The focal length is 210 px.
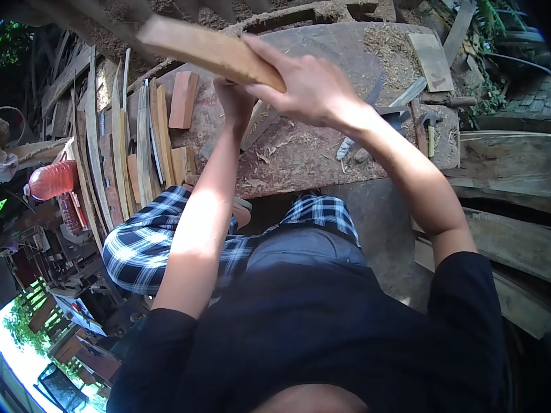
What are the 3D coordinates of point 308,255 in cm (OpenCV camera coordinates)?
(5.5, 8.0, 33.9)

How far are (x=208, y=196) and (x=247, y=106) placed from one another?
0.155 meters

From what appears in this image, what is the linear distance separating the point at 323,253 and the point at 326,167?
11.97 inches

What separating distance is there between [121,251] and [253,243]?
0.269 m

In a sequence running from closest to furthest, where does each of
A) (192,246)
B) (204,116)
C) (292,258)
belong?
(192,246), (292,258), (204,116)

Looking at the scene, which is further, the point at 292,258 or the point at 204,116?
the point at 204,116

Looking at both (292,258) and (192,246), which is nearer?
(192,246)

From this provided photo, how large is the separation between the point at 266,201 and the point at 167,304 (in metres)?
1.329

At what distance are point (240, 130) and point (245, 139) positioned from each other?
0.241 metres

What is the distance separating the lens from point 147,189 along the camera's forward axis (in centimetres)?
61.4

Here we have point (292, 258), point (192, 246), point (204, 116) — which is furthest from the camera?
point (204, 116)

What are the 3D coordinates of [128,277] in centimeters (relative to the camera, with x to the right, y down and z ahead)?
(-23.6, 11.6, 26.8)

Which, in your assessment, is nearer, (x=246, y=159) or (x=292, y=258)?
(x=292, y=258)

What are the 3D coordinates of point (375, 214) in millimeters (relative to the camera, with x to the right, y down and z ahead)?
(617, 45, 1208)

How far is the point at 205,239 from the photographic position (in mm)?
270

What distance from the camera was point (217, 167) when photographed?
294 mm

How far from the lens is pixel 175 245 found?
26.3 cm

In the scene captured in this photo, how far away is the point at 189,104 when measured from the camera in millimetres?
528

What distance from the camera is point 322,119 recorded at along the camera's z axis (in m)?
0.209

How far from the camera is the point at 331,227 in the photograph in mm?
448

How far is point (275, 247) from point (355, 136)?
0.750 ft

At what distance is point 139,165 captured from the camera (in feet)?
1.933

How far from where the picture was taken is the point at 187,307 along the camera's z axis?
19.9 centimetres
